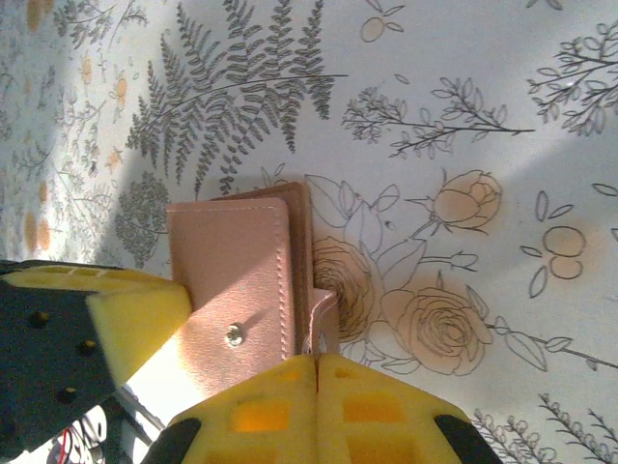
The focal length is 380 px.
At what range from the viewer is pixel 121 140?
239mm

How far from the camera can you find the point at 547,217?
0.095m

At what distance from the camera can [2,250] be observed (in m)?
0.438

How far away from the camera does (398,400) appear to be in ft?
0.228

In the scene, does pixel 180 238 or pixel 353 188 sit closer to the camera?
pixel 353 188

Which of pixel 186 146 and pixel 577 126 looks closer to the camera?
pixel 577 126

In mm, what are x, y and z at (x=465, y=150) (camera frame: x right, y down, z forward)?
(44, -23, 107)

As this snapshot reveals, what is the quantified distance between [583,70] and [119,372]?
6.53 inches

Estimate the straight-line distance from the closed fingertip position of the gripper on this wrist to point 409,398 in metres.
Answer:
0.030

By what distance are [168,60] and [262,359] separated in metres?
0.164

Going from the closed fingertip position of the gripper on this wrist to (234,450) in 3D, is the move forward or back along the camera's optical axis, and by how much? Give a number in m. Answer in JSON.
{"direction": "back", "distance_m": 0.035}

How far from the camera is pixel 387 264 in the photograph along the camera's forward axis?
0.408 ft

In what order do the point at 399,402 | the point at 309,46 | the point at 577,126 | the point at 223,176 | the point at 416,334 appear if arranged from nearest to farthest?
1. the point at 399,402
2. the point at 577,126
3. the point at 416,334
4. the point at 309,46
5. the point at 223,176

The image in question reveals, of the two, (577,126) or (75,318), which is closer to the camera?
(577,126)

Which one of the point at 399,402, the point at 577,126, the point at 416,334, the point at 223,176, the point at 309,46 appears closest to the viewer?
the point at 399,402

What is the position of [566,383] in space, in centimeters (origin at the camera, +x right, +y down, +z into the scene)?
(6.4, 3.8, 9.4)

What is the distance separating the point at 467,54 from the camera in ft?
0.347

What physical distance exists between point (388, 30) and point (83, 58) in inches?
9.87

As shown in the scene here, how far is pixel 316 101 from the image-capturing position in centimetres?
14.0

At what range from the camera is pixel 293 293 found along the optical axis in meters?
0.133

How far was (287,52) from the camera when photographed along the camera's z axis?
14.8cm

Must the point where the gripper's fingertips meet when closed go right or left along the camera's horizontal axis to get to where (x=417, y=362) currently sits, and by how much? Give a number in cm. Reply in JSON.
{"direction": "right", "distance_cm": 3.2}

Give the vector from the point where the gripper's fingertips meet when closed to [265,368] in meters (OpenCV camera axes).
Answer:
(-0.018, 0.014, 0.043)

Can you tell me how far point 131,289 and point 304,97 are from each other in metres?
0.098

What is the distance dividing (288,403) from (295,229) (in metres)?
0.078

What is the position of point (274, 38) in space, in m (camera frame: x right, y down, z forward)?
(-0.015, -0.078, 0.152)

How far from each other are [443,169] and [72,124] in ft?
0.959
